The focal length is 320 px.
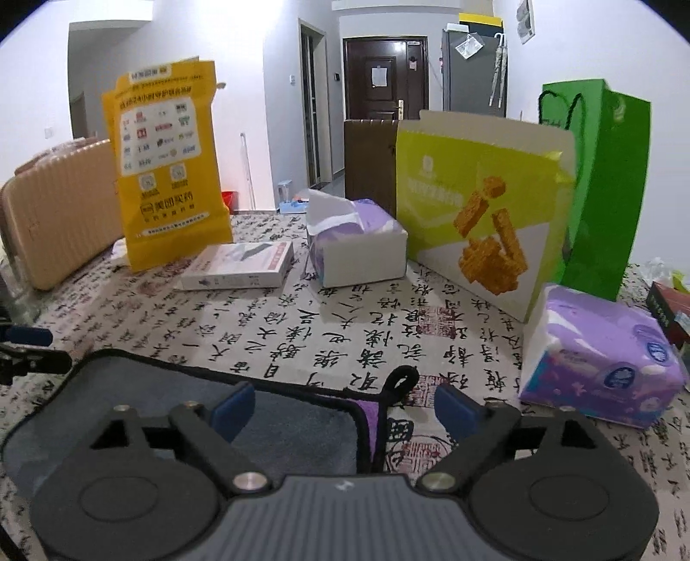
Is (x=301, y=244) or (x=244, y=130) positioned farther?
(x=244, y=130)

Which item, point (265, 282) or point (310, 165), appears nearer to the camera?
point (265, 282)

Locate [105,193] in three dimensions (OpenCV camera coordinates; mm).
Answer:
(-500, -243, 494)

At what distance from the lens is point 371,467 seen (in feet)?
0.58

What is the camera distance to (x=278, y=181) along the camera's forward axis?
275.4cm

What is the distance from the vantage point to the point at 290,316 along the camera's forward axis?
0.33 meters

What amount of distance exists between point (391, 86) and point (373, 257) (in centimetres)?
449.3

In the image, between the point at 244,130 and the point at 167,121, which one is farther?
the point at 244,130

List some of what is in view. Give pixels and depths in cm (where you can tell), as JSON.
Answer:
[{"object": "beige suitcase", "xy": [60, 216]}, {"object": "purple tissue pack", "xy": [603, 358], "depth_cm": 16.4}, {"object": "green bag", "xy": [603, 186], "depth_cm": 23.8}]

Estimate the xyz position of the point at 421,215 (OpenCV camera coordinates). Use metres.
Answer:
(0.090, -0.114, 0.365)

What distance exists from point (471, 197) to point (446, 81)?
276.2 centimetres

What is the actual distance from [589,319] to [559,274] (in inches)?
5.66

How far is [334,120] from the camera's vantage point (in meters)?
3.79

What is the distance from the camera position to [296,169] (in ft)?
9.98

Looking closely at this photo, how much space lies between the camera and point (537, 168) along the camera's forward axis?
223 mm

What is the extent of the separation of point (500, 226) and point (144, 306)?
1.386 ft

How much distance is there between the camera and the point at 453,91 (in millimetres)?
2206

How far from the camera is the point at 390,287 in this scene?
362mm
